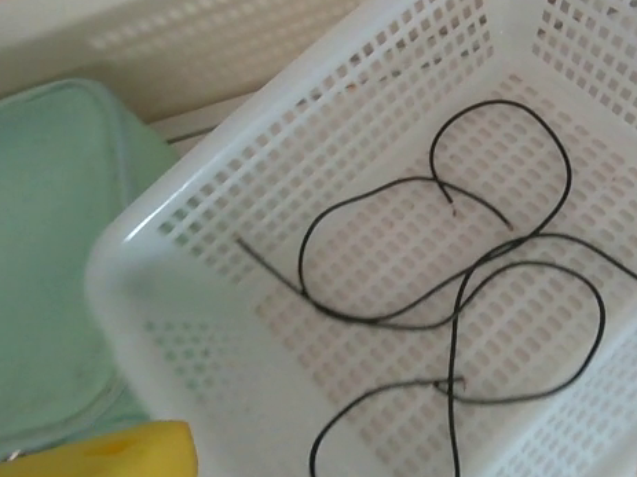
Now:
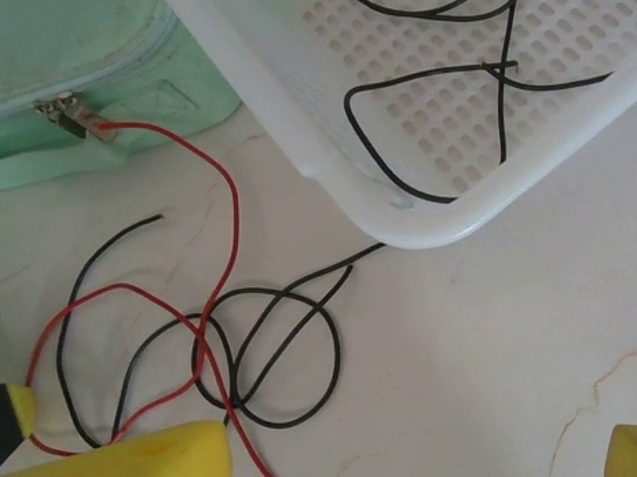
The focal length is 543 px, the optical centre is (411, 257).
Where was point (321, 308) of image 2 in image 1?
out of view
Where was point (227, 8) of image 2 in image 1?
[192, 388]
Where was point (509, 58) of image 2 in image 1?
[456, 372]
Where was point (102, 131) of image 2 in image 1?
hidden
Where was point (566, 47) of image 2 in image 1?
[506, 358]
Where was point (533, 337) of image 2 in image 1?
out of view
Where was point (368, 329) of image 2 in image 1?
out of view
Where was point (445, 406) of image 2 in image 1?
out of view
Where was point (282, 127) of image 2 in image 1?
out of view
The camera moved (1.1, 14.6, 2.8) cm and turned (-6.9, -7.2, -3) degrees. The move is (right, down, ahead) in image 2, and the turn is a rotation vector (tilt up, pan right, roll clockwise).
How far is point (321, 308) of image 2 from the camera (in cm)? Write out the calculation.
In image 1: out of view, so can't triangulate
Estimated depth ≈ 31.5 cm
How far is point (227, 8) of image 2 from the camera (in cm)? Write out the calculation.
In image 1: (192, 388)
Lens distortion: small
Without the rotation = (192, 388) rotated by (6.9, 7.2, 3) degrees = (267, 307)
Shift in y = 307 - 8 = 299 px
Pixels from centre = 307 - 257 = 50 px
Depth = (focal length · move down - pixels from centre · move ahead) / shift = (543 · 14.6 - 50 · 2.8) / 299 = (7927.8 - 140) / 299 = 7787.8 / 299 = 26.0 cm
